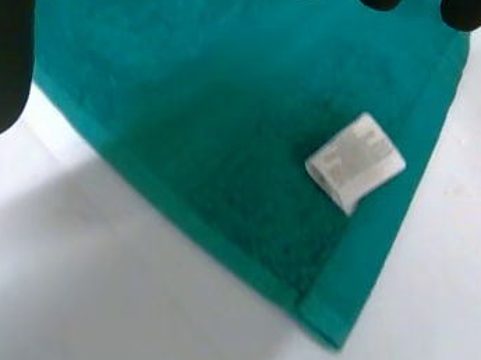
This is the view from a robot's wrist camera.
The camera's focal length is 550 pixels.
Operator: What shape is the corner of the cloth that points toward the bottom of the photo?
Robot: A pointed, triangular corner
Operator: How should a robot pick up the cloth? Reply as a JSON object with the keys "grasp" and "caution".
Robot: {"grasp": "pinch a hemmed edge or corner and lift slowly", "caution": "avoid pulling on the small tag"}
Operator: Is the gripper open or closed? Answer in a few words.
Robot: It looks open
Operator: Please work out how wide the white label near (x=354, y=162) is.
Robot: 2.6 centimetres
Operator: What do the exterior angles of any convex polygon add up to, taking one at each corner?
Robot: They always add up to 360 degrees.
